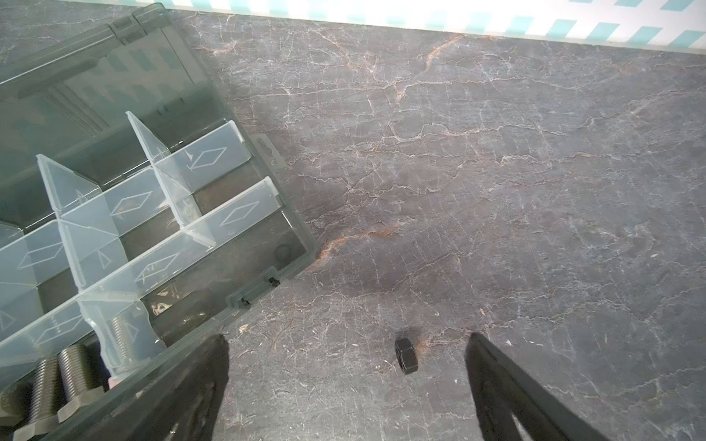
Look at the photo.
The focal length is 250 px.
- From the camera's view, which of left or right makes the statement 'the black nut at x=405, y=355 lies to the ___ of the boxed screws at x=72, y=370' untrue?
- left
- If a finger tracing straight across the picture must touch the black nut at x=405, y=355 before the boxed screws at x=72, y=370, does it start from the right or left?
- right
